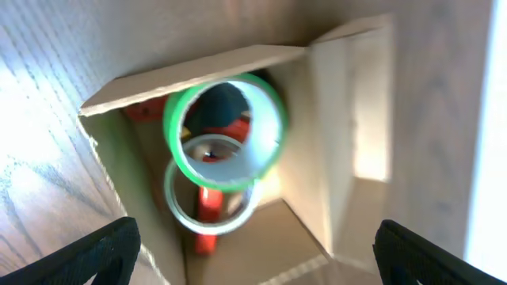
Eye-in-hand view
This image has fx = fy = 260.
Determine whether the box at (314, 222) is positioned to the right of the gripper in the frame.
Yes
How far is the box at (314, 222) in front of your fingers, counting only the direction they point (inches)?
Roughly 4.9 in
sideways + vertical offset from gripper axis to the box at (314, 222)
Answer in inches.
2.3 in right, 4.5 in down
